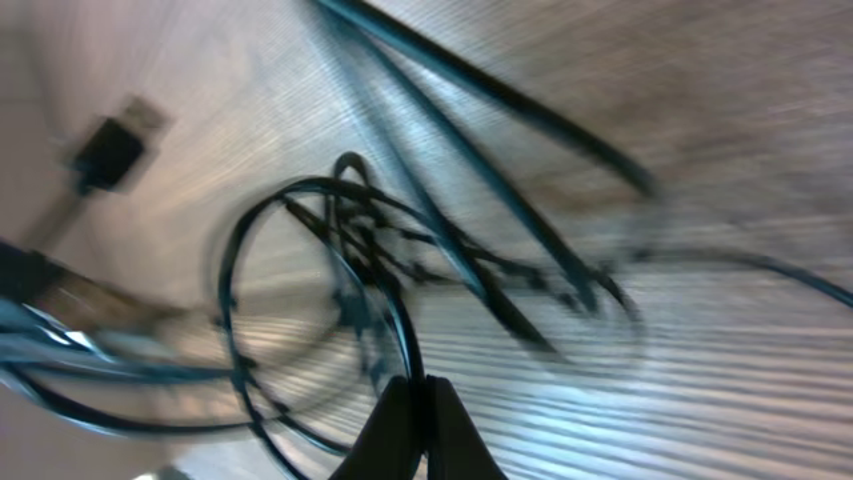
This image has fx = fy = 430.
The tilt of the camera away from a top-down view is 43°.
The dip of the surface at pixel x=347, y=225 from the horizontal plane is 0°.
